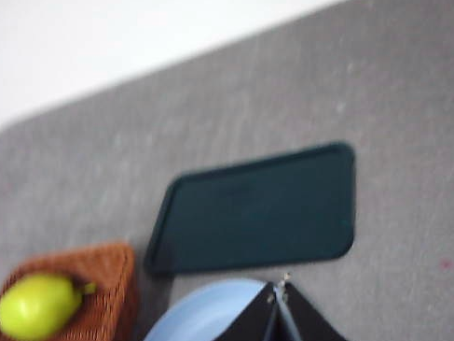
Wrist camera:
How far is the plate at (197, 329) laterally from where the fingertips are? (Unit: centimetres) Positive means right. -8.6
how far in front of the tool tip is the plate at (197, 329), along the approach
(Unit: centimetres) 26.5
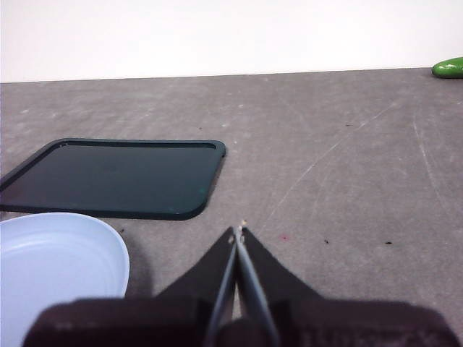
How far is the plate at (51, 260) laterally from where the fingertips are? (Unit: centimetres) Use signs: + is right. -17.1
how far in front of the tool tip is the black tray at (116, 176), along the approach
(Unit: centimetres) 26.6
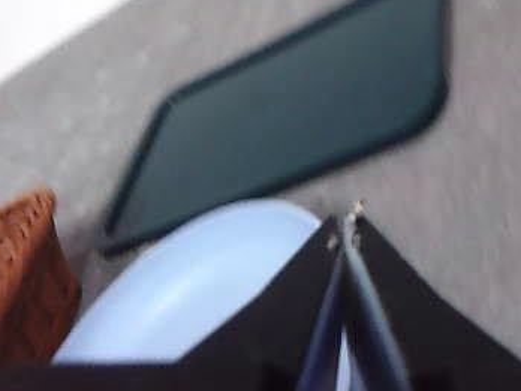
How far is the plate at (192, 292) laterally from where the fingertips are? (Unit: centimetres) Use signs: + is right. -8.2
how far in front of the tool tip is the plate at (192, 292), along the approach
(Unit: centimetres) 19.3
